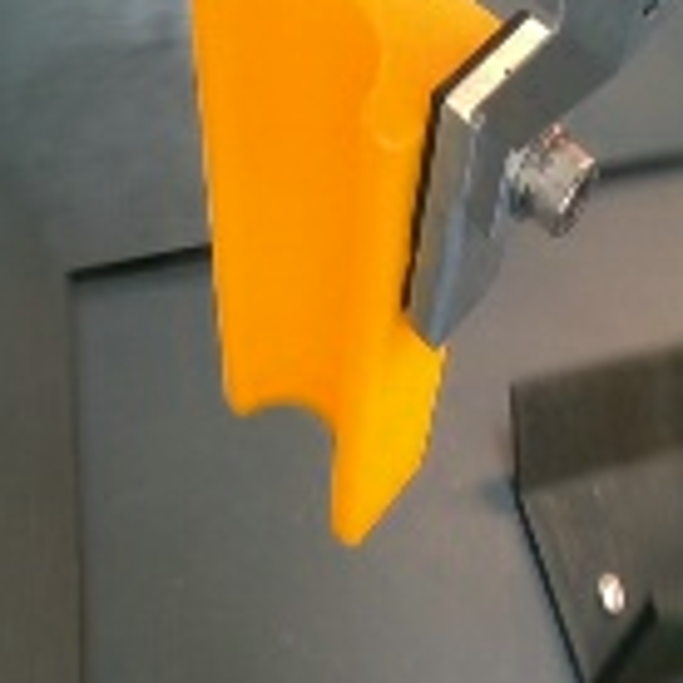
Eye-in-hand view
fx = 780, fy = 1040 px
Q1. How far does the camera sit from pixel (482, 660), in inches?
A1. 13.3

Q2. I want to know how far pixel (240, 418) is from the camera. [inches]
A2. 15.2

Q3. What's the depth of pixel (462, 244) in this frame, in inches?
A3. 4.6

